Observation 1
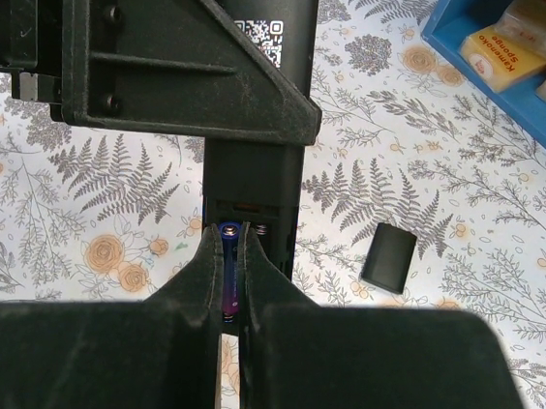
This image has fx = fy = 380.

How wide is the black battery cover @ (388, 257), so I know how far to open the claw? 4.0 cm
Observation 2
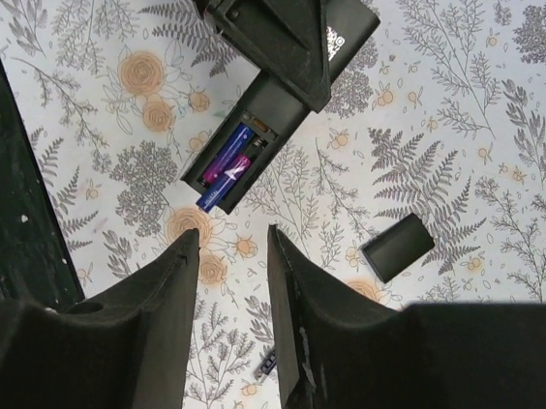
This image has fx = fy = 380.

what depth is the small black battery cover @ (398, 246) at 35.1 cm
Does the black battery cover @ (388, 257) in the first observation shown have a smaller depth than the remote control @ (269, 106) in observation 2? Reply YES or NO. NO
